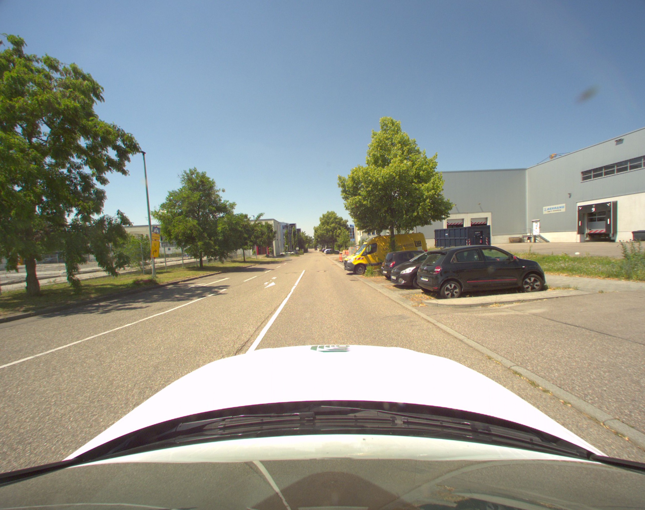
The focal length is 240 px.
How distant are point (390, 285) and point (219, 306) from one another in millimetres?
7075

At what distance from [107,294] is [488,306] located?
14444 millimetres

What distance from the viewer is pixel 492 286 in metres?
7.24

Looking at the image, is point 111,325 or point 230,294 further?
point 230,294

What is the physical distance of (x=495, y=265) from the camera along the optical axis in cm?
715

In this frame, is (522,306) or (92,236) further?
(92,236)

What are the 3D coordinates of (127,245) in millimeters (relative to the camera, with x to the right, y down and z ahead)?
(-9565, -374, 11551)

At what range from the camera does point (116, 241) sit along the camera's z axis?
10.6 m

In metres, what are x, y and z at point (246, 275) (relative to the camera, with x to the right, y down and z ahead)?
(-6.53, 1.72, 19.69)

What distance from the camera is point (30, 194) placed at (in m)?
8.96

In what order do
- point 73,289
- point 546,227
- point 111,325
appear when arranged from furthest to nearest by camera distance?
point 546,227 > point 73,289 > point 111,325

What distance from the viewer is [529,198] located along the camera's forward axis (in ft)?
121

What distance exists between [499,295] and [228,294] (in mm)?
9829

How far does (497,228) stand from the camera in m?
37.1

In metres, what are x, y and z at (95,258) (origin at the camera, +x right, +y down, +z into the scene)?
(-9.23, 0.21, 9.62)

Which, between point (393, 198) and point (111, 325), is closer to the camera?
point (111, 325)

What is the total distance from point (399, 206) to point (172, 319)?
1132 centimetres

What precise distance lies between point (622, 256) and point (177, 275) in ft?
78.9

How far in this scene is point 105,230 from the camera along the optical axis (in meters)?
10.9

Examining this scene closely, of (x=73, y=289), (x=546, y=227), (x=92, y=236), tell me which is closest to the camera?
(x=92, y=236)

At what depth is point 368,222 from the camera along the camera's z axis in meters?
14.3

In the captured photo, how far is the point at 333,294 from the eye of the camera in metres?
9.39

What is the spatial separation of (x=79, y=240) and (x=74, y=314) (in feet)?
11.1
